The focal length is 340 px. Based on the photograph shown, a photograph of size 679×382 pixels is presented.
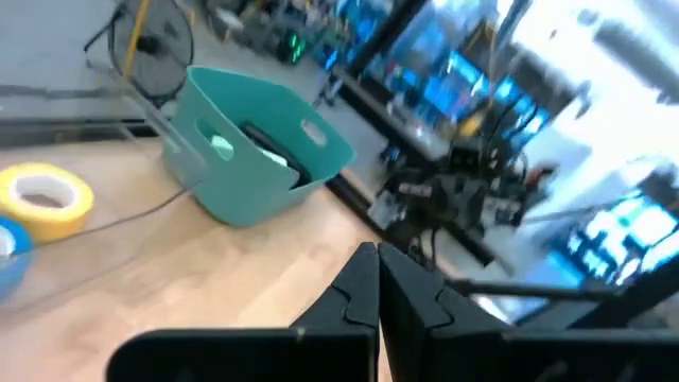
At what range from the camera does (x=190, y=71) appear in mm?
398

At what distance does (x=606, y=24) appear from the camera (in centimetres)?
270.6

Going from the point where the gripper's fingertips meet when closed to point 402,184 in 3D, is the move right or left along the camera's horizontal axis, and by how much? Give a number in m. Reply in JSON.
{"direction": "right", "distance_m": 0.081}

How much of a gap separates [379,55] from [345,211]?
1.648ft

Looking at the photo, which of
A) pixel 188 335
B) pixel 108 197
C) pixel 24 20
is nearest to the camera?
pixel 188 335

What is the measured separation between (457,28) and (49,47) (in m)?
2.12

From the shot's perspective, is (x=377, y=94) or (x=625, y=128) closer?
(x=377, y=94)

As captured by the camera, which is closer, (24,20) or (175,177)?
(175,177)

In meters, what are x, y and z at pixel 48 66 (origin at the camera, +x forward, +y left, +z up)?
(1.750, 1.514, 0.661)

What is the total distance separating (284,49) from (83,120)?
3.93 m

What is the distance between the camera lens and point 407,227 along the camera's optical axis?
0.69 m

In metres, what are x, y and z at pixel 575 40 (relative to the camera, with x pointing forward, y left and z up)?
(2.823, -1.939, 1.278)

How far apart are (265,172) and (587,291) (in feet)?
2.06

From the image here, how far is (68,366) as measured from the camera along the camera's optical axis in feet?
0.76

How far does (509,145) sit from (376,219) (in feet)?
0.95

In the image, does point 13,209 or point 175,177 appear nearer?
point 13,209

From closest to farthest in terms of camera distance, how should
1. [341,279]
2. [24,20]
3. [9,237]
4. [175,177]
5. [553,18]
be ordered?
[341,279] → [9,237] → [175,177] → [24,20] → [553,18]

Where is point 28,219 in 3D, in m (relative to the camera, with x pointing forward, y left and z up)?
(0.257, 0.237, -0.018)

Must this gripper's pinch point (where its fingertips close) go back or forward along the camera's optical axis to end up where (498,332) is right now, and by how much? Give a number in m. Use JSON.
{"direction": "back", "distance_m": 0.072}

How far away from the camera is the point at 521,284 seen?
668 millimetres

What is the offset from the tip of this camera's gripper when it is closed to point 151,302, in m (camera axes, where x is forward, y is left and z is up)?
(0.189, 0.177, -0.076)

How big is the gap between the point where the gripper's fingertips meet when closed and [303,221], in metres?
0.46

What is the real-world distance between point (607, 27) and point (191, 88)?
3.49 metres

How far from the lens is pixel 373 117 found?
3.344ft

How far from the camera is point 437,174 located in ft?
1.66

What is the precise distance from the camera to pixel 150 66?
2117 mm

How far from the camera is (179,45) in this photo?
215.3 cm
